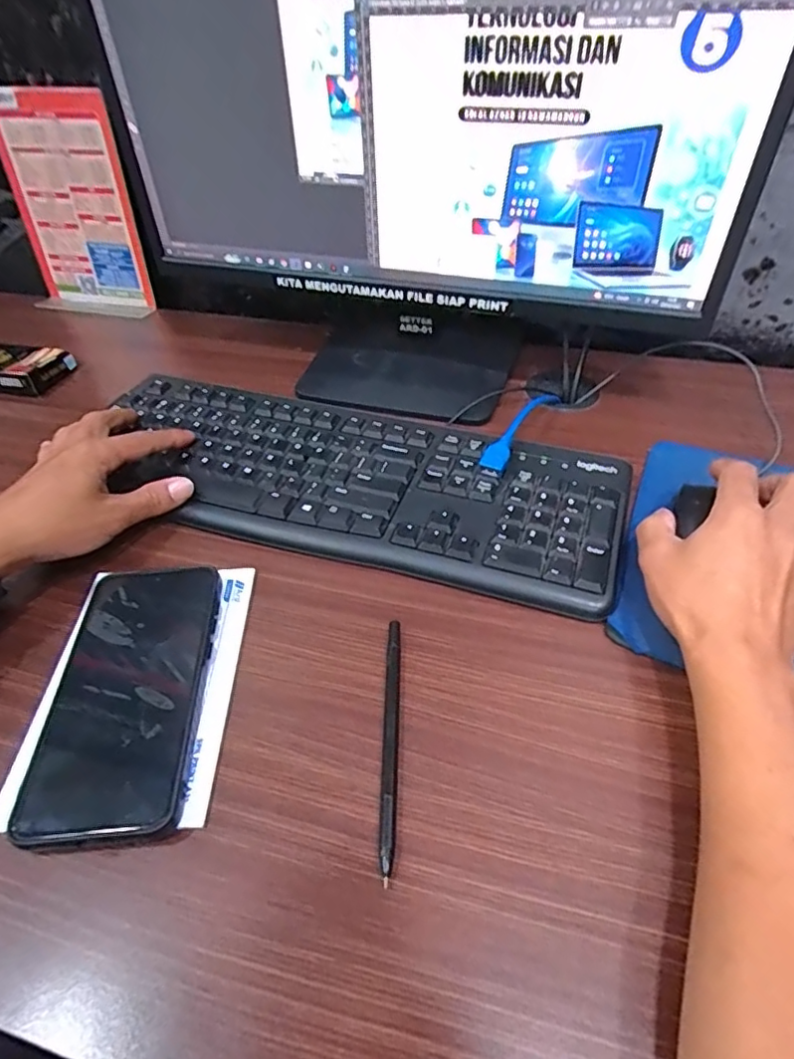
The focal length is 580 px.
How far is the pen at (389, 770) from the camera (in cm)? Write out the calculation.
Edge pixels: (394, 621), (386, 887)
True size parallel to the image plane ≈ 14.2 cm
Apparent size = √((394 − 386)² + (887 − 621)²) = 266 px
Distance = focal length × true size / apparent size = 580 × 14.2 / 266 = 31.0 cm
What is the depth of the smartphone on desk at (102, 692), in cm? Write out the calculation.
Edge pixels: (143, 572), (87, 844)
True size parallel to the image plane ≈ 15.6 cm
Apparent size = √((143 − 87)² + (844 − 572)²) = 278 px
Distance = focal length × true size / apparent size = 580 × 15.6 / 278 = 32.5 cm
